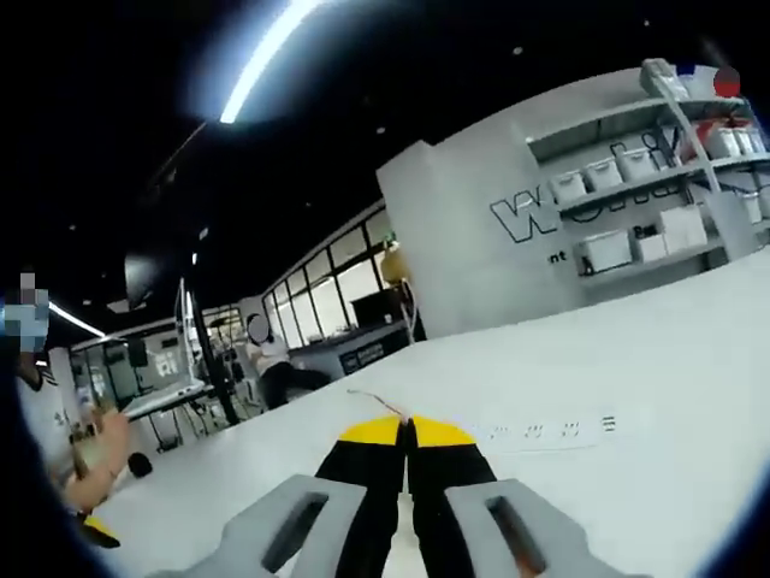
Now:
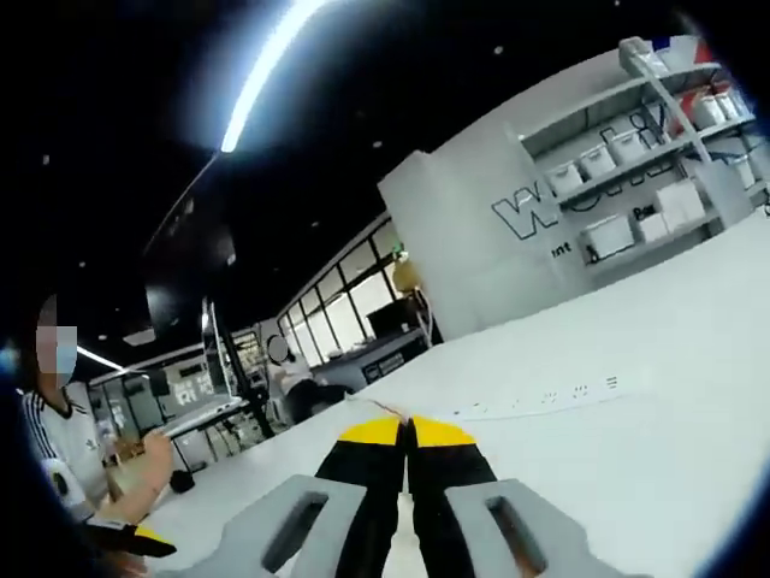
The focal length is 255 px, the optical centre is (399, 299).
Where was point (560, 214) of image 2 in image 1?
[559, 222]
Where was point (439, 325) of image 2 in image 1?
[423, 320]
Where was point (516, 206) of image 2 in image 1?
[515, 209]
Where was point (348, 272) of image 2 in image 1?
[337, 257]
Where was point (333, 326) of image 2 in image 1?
[317, 310]
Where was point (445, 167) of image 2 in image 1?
[447, 162]
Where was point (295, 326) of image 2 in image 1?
[279, 306]
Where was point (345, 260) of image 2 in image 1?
[336, 244]
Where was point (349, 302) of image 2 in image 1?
[335, 287]
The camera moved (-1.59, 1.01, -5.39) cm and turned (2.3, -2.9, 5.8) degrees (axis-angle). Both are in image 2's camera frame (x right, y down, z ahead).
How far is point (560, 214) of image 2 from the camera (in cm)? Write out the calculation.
Same point in image 1: (559, 222)
Lens distortion: too large to triangulate
Estimated depth ≈ 147.9 cm
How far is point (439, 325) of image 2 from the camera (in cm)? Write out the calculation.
Same point in image 1: (423, 320)
Lens distortion: small
Corrected for the turn = (423, 320) rotated by (-2.3, 2.9, -5.8) degrees = (439, 327)
Parallax in y = 327 − 325 = 2 px, too small to triangulate
Estimated depth ≈ 280.4 cm
